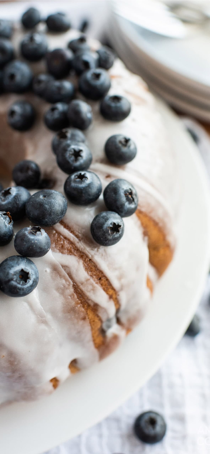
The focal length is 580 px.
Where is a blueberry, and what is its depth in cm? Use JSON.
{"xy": [46, 207], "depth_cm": 22.1}
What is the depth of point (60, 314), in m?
0.23
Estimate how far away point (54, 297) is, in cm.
22.6
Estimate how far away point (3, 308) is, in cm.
21.7
